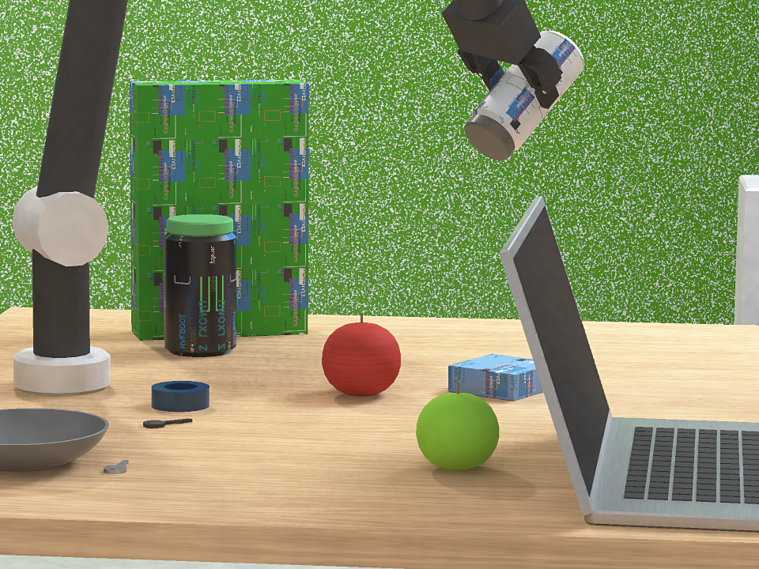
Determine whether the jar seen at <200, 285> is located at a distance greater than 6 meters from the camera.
No.
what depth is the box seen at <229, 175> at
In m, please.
2.62 meters.
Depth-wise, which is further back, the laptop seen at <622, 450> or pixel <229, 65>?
Pixel <229, 65>.
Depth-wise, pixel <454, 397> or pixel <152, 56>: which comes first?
Pixel <454, 397>.
